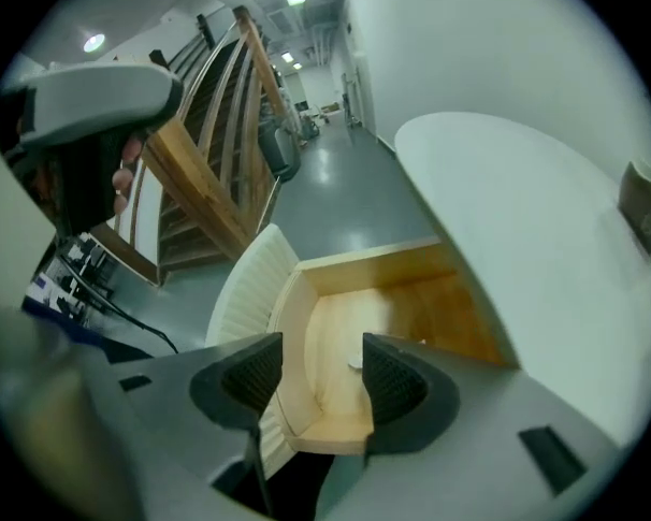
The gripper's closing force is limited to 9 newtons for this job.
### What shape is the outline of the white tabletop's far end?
Rounded

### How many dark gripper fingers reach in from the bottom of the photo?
Two fingers

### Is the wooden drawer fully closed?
No, the drawer is pulled open.

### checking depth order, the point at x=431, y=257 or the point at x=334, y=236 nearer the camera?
Comparing the point at x=431, y=257 and the point at x=334, y=236, the smaller distance from the camera belongs to the point at x=431, y=257.

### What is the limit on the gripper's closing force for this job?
The closing force is limited to 9 newtons.

